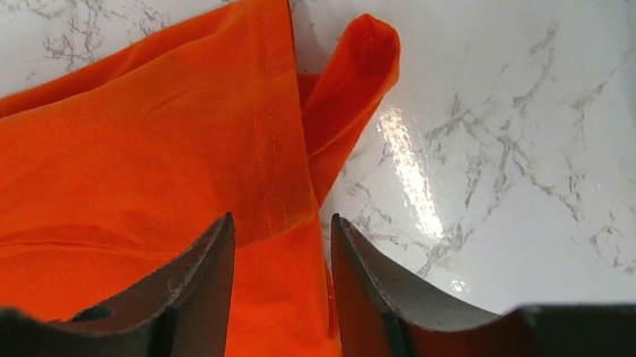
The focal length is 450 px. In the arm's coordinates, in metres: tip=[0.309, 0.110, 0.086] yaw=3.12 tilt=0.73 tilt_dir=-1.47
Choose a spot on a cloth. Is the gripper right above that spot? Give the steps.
Cloth: at (65, 189)
Spot straight below the gripper: (296, 195)
Offset right in the picture ≈ -0.112 m
Offset up in the picture ≈ 0.001 m
Picture right, in the arm's axes = (cos(yaw), sin(yaw)) = (cos(3.12), sin(3.12)) = (-1.000, 0.022)
Picture up, in the arm's axes = (-sin(yaw), cos(yaw)) = (-0.022, -1.000)
Move = offset right · picture right + offset up · picture up = -0.112 · (-1.000, 0.022) + 0.001 · (-0.022, -1.000) = (0.112, -0.003) m
Target = tip + move = (0.309, 0.110) + (0.112, -0.003) = (0.421, 0.107) m
Length of the move = √(0.112² + (-0.003)²) = 0.112 m
Lined up (within 0.02 m)? 0.112 ≥ 0.02, so no
